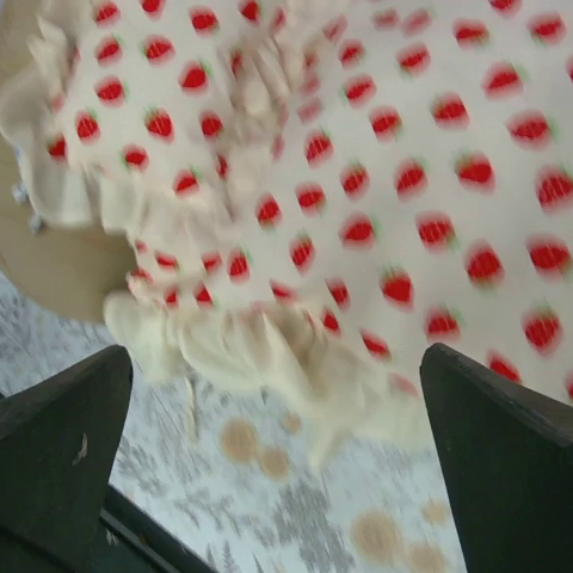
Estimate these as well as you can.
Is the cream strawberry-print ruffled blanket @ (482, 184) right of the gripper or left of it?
right
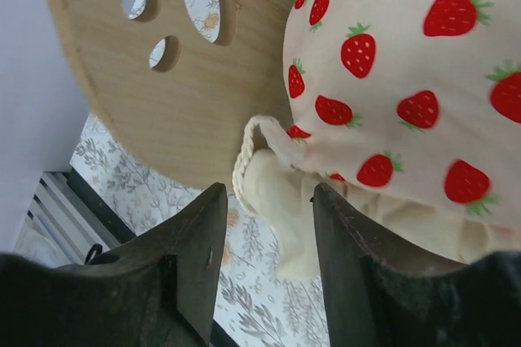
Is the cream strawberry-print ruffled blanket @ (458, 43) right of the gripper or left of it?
right
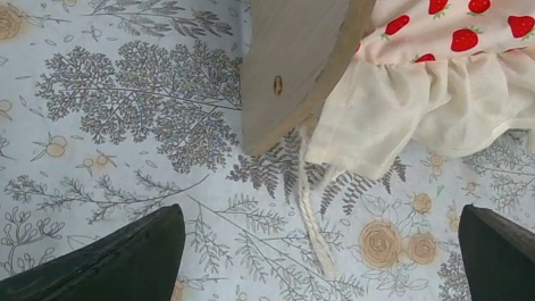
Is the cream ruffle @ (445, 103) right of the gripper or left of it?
right
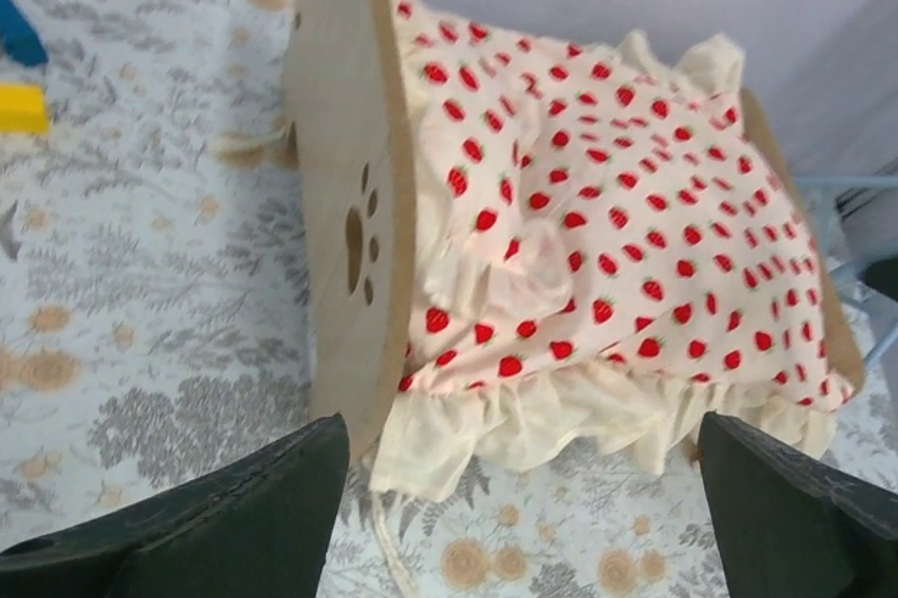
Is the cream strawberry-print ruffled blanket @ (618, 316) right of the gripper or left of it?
right
